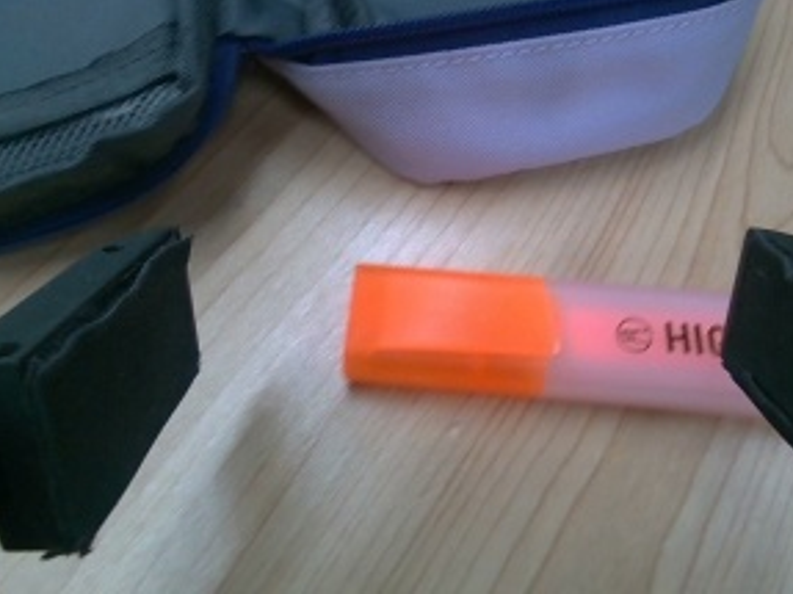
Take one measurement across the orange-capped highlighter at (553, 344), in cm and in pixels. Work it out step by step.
True span ≈ 2.3 cm
Edges: (549, 396), (559, 283)
Span in pixels = √((559 − 549)² + (396 − 283)²) = 113 px
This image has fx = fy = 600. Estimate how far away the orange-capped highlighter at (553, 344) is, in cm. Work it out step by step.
Depth = focal length × true span ÷ span in pixels = 600 × 2.3 ÷ 113 = 12.2 cm
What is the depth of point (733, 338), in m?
0.091
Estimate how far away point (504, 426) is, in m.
0.122
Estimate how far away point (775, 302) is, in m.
0.081
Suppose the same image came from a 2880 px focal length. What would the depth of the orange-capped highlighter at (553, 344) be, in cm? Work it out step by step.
Depth = focal length × true span ÷ span in pixels = 2880 × 2.3 ÷ 113 = 58.6 cm
